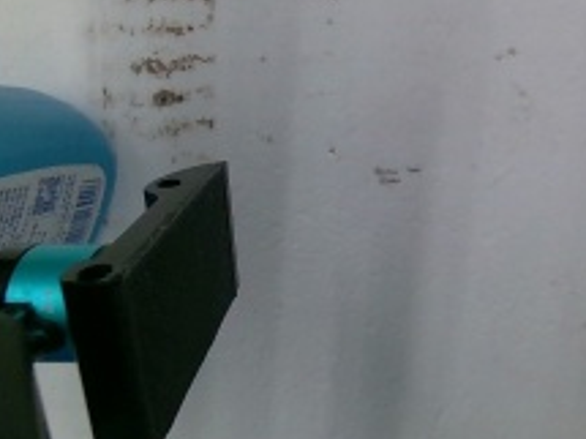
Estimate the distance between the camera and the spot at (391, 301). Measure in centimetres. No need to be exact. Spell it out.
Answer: Twenty-one centimetres.
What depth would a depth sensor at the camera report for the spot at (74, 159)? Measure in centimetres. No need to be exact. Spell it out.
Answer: Nineteen centimetres.
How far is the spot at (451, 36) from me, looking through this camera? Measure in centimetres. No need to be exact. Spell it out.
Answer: Twenty centimetres.
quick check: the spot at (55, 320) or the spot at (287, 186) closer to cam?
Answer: The spot at (55, 320).
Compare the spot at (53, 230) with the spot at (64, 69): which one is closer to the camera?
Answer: The spot at (53, 230).
